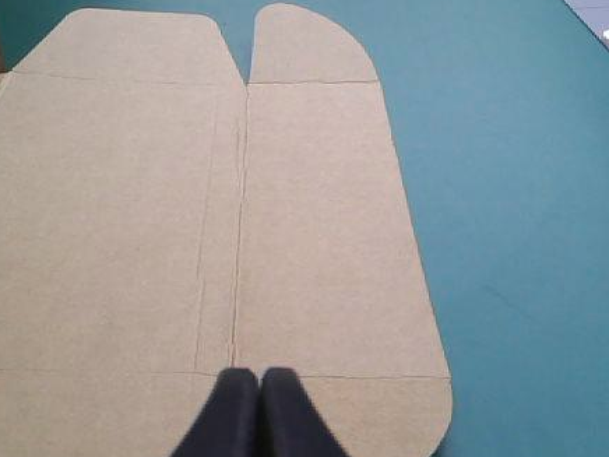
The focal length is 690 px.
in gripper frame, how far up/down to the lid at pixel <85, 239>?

6.5 centimetres down

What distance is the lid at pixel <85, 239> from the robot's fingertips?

28.0 centimetres

